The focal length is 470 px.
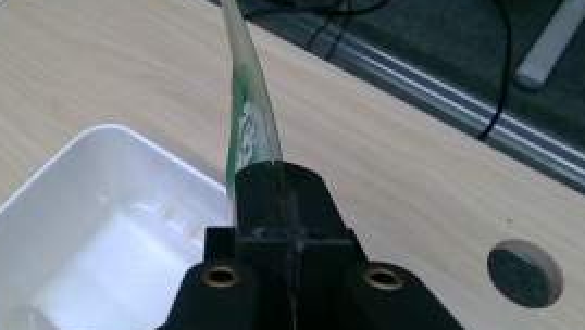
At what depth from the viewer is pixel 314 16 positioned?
1.41 metres

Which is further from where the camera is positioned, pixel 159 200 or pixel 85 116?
pixel 85 116

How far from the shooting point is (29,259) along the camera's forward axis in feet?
0.93

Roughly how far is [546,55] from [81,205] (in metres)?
1.32

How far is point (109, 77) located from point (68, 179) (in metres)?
0.17

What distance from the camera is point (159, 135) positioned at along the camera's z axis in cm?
38.9

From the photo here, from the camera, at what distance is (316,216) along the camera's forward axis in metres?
0.09

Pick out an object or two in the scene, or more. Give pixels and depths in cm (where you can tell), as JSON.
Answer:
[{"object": "packet", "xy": [251, 105]}, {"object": "white container", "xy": [81, 239], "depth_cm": 32.3}]

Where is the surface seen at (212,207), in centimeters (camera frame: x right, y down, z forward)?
(-5.2, 2.7, 29.8)

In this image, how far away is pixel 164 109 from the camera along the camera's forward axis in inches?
15.87

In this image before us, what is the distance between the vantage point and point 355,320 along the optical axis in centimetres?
6.7

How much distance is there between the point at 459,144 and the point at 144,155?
0.25 metres

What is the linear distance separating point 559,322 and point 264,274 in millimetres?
324

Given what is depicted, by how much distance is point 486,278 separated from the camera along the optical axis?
34.7 centimetres

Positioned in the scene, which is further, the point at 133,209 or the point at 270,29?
the point at 270,29

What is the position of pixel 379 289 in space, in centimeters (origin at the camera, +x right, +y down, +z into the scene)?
(1.2, 1.8, 7.1)

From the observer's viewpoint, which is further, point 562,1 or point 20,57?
point 562,1

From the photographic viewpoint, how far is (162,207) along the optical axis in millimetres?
342
